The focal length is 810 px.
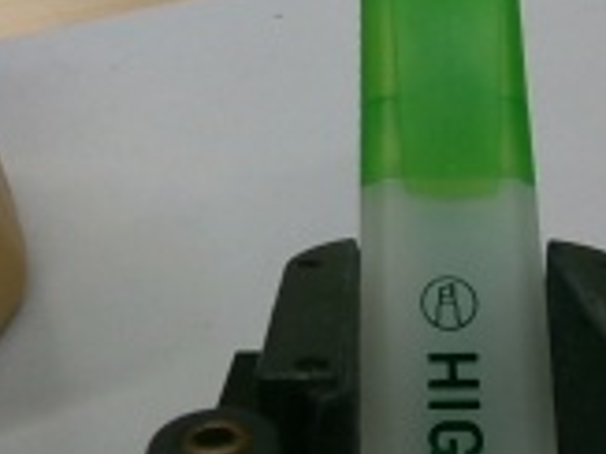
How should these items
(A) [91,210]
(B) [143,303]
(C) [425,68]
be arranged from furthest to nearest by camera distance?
1. (A) [91,210]
2. (B) [143,303]
3. (C) [425,68]

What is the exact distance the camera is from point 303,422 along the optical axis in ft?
0.240

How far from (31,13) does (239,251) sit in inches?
7.24

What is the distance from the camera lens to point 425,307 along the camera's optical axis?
0.089m

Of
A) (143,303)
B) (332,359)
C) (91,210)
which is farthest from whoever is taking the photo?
(91,210)

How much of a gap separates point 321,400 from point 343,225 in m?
0.173

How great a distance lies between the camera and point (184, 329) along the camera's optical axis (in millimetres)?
219

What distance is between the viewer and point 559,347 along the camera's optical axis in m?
0.089

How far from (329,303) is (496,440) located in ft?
0.075

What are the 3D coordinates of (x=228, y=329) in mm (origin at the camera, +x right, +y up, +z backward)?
(-19, -28, -219)

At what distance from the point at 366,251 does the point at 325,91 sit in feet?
0.653

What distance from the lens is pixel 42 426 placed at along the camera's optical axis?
0.655 feet

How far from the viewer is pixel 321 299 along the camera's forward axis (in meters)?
0.088

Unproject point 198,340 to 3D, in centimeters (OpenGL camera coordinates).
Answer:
(-2.7, -3.0, -21.6)

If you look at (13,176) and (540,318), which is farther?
(13,176)

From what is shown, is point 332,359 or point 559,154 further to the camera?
point 559,154

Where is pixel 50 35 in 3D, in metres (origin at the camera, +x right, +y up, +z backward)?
(-0.092, 0.070, -0.310)

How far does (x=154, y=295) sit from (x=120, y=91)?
0.092 meters

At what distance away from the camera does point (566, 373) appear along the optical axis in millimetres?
86

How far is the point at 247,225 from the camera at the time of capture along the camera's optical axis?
244 millimetres

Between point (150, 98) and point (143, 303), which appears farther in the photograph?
point (150, 98)

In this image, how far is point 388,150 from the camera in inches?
3.82

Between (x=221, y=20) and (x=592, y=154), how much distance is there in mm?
149
